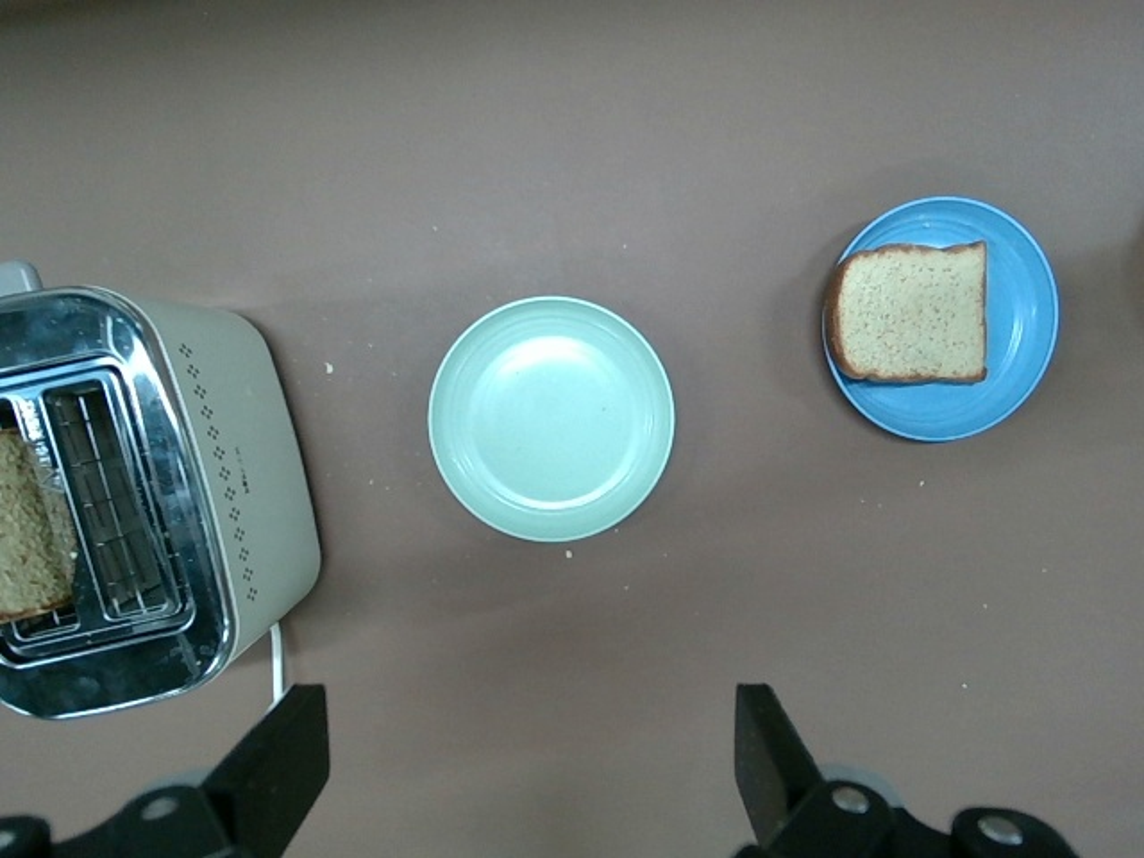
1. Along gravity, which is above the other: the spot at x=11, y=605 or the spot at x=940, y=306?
The spot at x=11, y=605.
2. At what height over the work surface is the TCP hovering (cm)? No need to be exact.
About 42 centimeters.
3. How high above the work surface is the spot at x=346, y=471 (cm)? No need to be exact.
About 0 centimeters.
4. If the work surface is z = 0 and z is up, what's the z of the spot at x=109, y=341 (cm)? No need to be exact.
About 18 centimeters.
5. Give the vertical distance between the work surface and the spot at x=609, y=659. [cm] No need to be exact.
About 0 centimeters.
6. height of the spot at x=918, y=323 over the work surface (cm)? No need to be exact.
About 4 centimeters.
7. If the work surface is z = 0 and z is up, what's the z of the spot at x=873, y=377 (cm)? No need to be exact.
About 3 centimeters.
